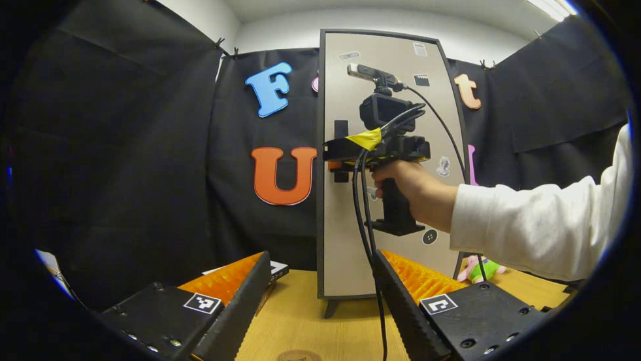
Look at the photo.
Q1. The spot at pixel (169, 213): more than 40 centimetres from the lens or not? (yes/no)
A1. Yes.

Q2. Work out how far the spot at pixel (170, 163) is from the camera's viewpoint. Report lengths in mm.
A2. 722 millimetres.

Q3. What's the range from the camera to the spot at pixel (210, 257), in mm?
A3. 852 millimetres.

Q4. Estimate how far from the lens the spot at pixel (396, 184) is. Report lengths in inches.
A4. 11.0 inches.

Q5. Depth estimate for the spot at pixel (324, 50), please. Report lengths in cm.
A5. 45.7 centimetres.

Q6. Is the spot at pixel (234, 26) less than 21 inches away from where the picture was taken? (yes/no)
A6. No.

